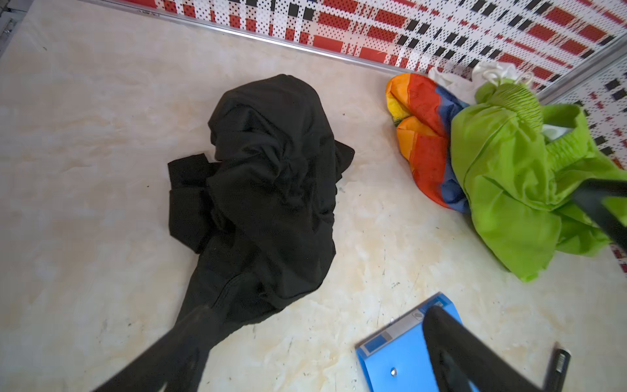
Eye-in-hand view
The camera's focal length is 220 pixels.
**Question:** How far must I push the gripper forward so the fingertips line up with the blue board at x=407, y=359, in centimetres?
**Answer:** 9.3

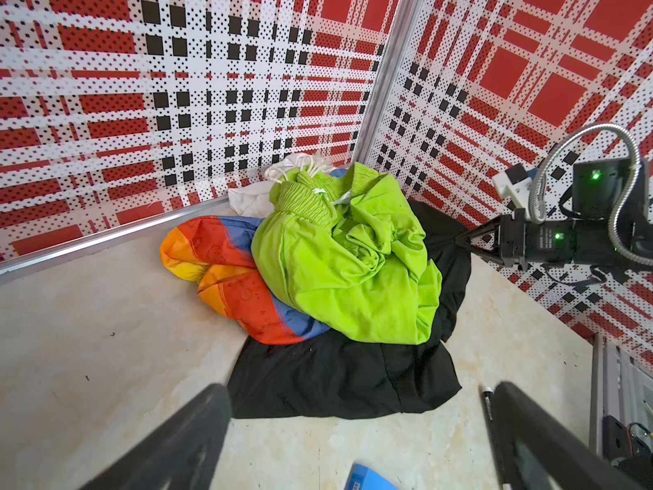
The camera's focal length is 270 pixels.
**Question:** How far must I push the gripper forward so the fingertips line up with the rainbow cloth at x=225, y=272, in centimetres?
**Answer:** 25.2

